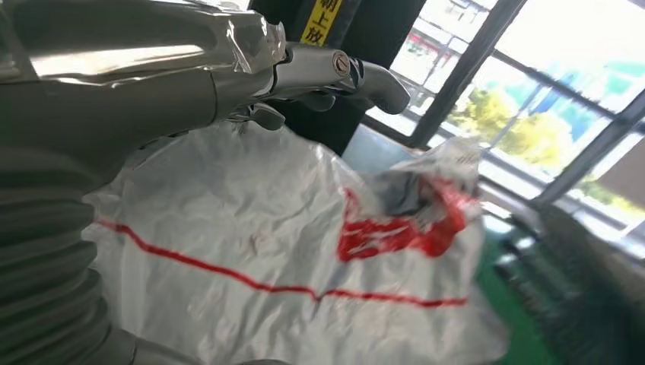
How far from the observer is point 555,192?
247.8 cm

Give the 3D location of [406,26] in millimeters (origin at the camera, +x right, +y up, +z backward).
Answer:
(72, 140, -286)

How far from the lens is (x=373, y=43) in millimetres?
300

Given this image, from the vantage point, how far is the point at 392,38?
0.294 meters

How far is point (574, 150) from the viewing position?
2356 mm

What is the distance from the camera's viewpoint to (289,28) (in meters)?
0.311

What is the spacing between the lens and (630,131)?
224.4cm

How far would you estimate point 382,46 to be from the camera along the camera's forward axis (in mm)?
298

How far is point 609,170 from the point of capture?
2341 mm

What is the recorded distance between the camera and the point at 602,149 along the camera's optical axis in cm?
232.7

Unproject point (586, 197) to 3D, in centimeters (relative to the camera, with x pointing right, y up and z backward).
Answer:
(199.1, -8.9, -246.1)
